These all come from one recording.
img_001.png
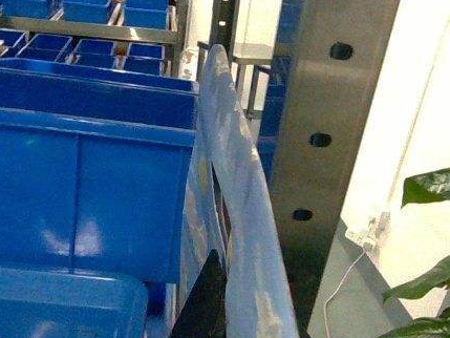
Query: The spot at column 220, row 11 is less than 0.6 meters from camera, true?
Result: no
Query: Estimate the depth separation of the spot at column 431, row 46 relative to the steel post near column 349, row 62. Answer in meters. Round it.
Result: 1.22
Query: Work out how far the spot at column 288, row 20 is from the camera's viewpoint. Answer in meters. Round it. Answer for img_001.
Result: 0.23
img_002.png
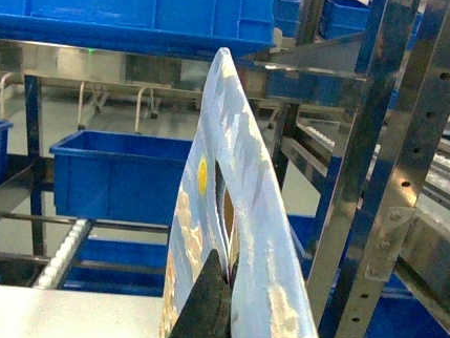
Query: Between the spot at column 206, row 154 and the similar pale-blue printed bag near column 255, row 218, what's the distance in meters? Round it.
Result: 0.04
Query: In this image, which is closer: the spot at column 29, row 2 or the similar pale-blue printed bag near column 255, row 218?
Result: similar pale-blue printed bag near column 255, row 218
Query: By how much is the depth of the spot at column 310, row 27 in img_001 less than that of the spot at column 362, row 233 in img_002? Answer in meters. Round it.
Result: 0.42
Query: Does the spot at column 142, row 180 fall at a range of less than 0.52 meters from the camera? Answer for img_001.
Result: yes
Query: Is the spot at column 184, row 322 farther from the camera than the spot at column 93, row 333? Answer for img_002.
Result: no
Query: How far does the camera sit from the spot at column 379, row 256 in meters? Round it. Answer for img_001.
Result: 1.73
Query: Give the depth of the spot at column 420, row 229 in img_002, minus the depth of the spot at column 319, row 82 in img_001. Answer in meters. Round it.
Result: 0.36
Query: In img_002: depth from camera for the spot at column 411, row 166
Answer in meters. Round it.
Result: 0.57
